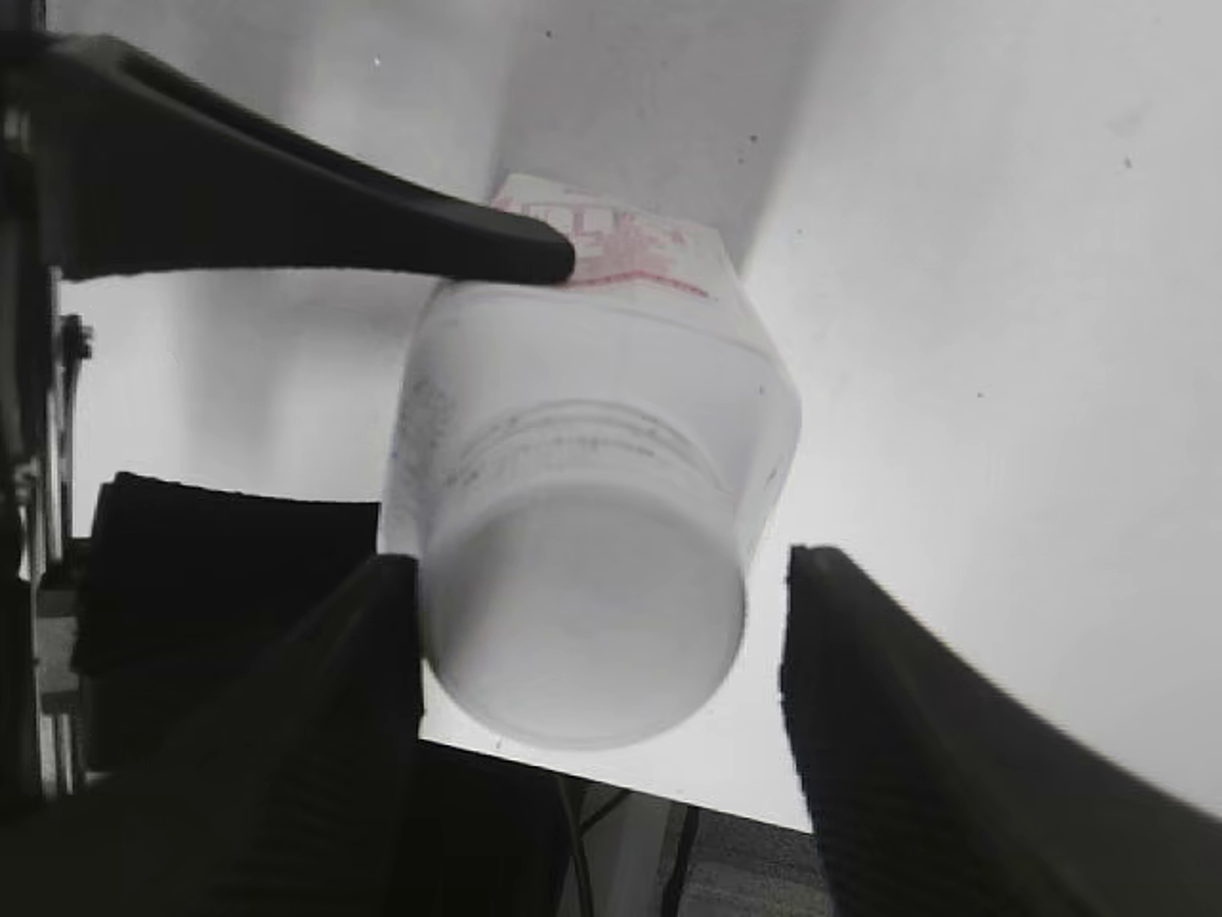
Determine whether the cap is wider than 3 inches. No
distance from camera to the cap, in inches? 4.2 inches.
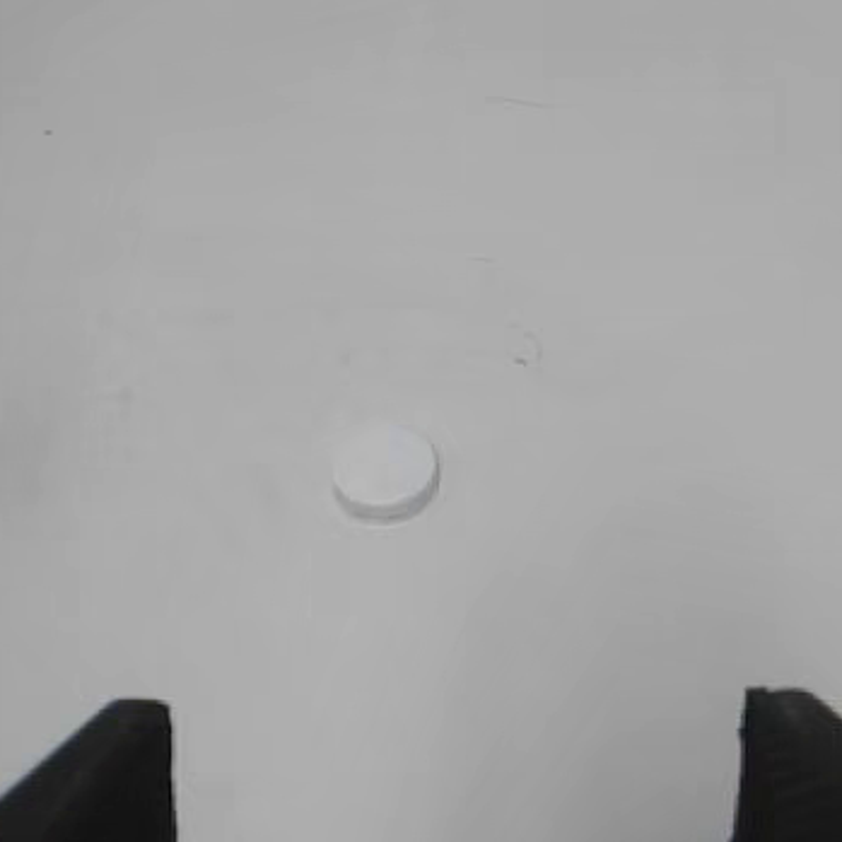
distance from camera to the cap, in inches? 17.0 inches.
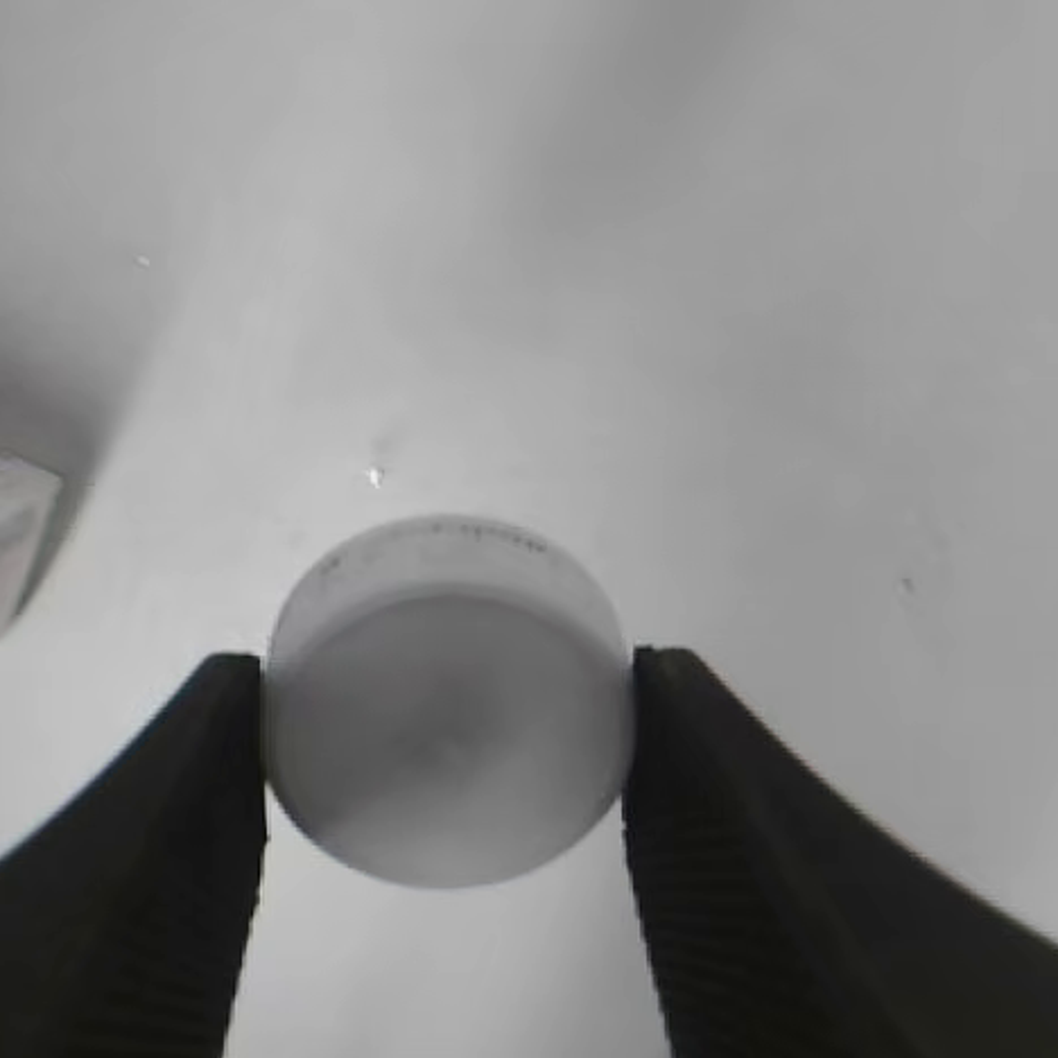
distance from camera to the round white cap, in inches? 4.3 inches.
